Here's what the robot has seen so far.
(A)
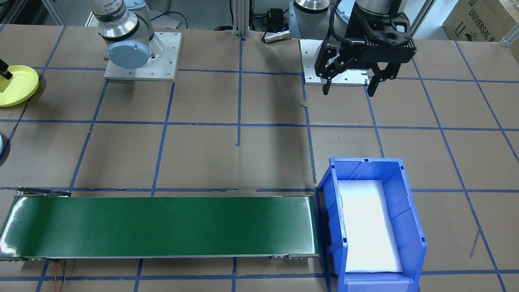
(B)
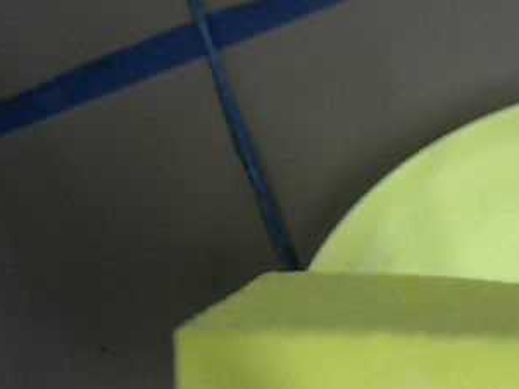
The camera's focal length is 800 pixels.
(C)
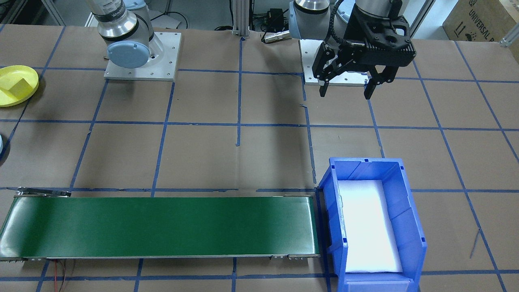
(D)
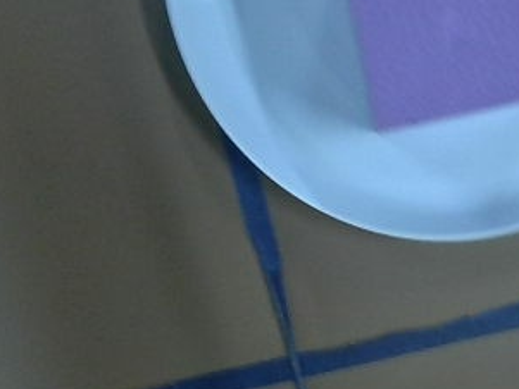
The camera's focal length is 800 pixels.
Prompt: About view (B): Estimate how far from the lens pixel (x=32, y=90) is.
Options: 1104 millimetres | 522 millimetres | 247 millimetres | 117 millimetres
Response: 247 millimetres

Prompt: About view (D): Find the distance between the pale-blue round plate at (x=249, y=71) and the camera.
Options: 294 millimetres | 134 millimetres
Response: 294 millimetres

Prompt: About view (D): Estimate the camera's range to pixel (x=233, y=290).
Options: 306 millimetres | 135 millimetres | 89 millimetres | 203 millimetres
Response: 306 millimetres

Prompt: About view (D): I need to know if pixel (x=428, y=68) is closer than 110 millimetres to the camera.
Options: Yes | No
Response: No

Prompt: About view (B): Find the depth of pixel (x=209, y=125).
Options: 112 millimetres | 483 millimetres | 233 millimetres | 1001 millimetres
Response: 233 millimetres

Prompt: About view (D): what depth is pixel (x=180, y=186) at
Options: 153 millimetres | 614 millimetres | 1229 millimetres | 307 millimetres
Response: 307 millimetres

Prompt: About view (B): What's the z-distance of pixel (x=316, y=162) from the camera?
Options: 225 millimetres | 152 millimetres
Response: 225 millimetres

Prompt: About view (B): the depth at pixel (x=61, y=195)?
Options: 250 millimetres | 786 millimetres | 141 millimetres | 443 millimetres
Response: 250 millimetres

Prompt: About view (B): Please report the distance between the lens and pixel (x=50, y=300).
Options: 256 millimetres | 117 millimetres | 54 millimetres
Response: 256 millimetres

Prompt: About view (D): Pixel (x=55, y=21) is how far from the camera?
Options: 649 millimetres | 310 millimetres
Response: 310 millimetres

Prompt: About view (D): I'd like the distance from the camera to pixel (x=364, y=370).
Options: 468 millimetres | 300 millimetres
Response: 300 millimetres

